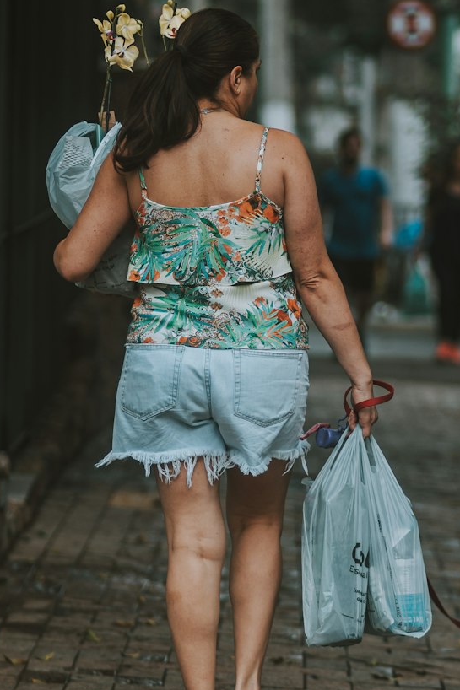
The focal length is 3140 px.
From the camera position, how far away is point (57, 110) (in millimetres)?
17058

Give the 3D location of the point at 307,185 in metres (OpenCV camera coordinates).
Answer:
(0.20, -0.41, 8.07)

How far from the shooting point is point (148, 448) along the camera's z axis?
8.16m

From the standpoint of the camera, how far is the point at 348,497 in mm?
8351

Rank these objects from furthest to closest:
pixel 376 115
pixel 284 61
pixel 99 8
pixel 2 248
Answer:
pixel 376 115 → pixel 284 61 → pixel 99 8 → pixel 2 248

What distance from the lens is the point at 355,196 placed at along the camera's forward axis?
79.8 feet

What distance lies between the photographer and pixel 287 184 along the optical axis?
8.03 meters

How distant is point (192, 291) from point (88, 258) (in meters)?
0.30

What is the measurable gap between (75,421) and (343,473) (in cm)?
834

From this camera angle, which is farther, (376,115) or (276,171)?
(376,115)

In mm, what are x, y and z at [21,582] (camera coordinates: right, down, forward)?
(-781, 890, 11766)

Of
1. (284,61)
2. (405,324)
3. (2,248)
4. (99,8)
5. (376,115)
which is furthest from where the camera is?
(376,115)

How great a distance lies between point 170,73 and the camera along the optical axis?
8050 mm

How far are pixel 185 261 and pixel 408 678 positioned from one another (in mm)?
2618

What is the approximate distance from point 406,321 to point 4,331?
22.6m

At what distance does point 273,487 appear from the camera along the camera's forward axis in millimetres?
8383

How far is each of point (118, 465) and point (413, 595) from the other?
8426mm

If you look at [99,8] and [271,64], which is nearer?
[99,8]

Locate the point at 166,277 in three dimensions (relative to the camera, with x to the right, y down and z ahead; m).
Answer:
(-0.16, -0.17, 8.06)

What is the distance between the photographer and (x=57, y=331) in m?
17.7

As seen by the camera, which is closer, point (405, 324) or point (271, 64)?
point (405, 324)

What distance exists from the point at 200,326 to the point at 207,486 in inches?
18.1

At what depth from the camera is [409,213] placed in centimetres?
4025
